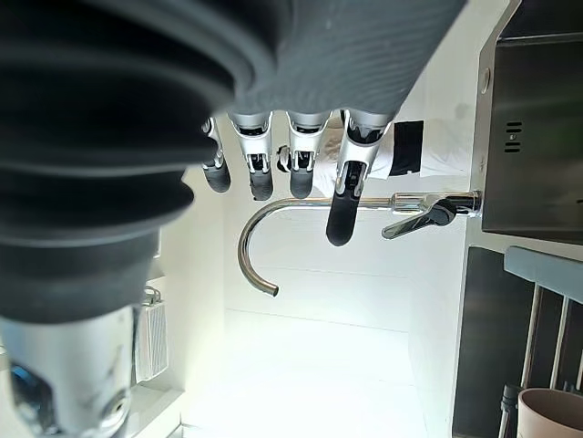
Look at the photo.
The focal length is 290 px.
Tell me the distance from the viewpoint to point [16, 286]. In mm, please. Number only.
50

Let me know the depth of point [482, 386]. In mm, please. Number only.
505

Point [253, 162] and point [136, 171]: which one is nearer to the camera?
point [136, 171]

What's the range from the camera to point [560, 133]? In mm, please. Number only.
404

Would point [45, 340] be more than 40 millimeters from the camera in this shot? Write 1 for yes and 0 for no.
1

